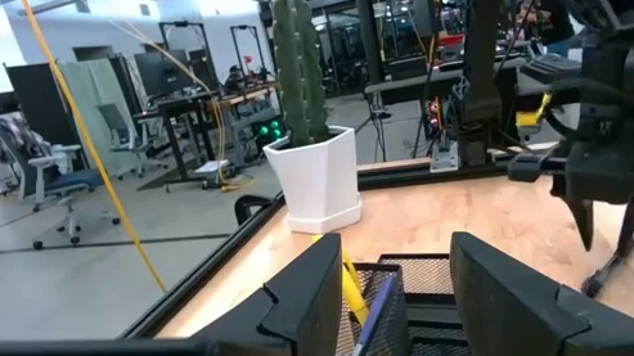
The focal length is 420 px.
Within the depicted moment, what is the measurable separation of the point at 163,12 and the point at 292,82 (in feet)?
17.06

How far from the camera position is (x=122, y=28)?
5.14 m

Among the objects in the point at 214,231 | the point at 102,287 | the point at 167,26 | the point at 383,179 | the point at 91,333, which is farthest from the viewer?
the point at 167,26

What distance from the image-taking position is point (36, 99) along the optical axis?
367.0 centimetres

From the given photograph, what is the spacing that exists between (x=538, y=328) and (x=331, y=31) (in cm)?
491.0

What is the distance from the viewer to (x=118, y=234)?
3540mm

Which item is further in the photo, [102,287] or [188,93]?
[188,93]

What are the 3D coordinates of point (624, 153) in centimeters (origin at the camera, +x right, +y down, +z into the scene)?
(24.5, -1.9, 30.9)

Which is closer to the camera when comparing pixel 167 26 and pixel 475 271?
pixel 475 271

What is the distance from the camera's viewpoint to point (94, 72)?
5.14 m

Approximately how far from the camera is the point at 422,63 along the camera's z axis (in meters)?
1.23

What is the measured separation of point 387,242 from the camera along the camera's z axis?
56.7 centimetres

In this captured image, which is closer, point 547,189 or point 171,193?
point 547,189

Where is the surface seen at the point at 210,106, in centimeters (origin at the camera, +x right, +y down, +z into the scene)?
(-116.3, -79.4, 469.7)

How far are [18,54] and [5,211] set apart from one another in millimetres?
1811

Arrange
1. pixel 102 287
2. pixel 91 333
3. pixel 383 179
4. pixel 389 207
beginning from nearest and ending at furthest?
1. pixel 389 207
2. pixel 383 179
3. pixel 91 333
4. pixel 102 287

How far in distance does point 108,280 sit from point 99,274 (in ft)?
0.58

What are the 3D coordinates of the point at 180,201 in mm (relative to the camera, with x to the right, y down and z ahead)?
(-1268, 217, 4035)

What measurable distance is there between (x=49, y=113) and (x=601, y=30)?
4218mm

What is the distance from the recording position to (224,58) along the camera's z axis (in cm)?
535.1

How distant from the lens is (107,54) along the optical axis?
522.5cm

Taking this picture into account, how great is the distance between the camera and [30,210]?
462.4 centimetres

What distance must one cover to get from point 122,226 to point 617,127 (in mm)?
3929
